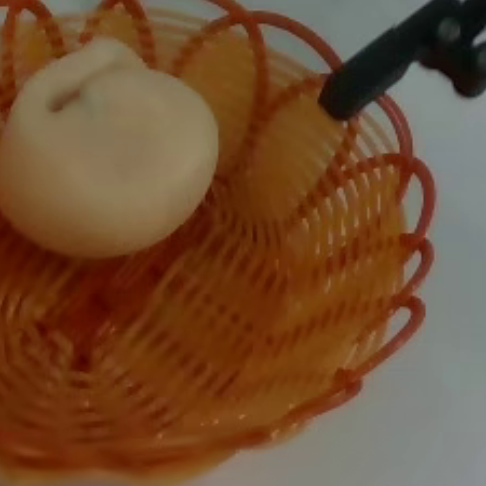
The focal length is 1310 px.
Side to side, the width of the pastry is about 5cm.
The range from the camera to the pastry is 31cm.
Measured point to point, the pastry near (104, 150) and the basket near (137, 392) are 6cm apart.
